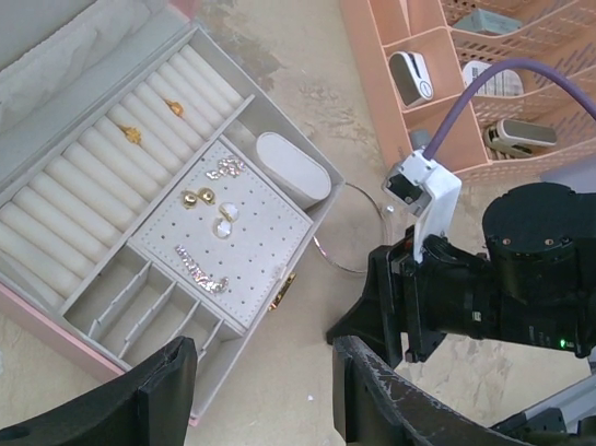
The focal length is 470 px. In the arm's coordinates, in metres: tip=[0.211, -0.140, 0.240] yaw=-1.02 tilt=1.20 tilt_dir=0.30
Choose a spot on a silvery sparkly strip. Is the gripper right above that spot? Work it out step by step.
Silvery sparkly strip: at (214, 286)
Where the gripper would land: (105, 379)
Gap right in the image ~ 0.046 m
Gap up in the image ~ 0.058 m
Image right, in the arm's axes = (cos(yaw), sin(yaw)) = (cos(-1.02), sin(-1.02)) = (0.523, -0.852)
Image up, in the arm's axes = (-sin(yaw), cos(yaw)) = (0.852, 0.523)
Move = gap right * image right + gap up * image up = 0.046 * (0.523, -0.852) + 0.058 * (0.852, 0.523) = (0.073, -0.009) m
New position = tip + move = (0.211, -0.140) + (0.073, -0.009) = (0.284, -0.149) m
Distance to move = sqrt(0.073**2 + (-0.009)**2) = 0.074 m
Lined up (within 0.02 m)? 0.074 >= 0.02, so no
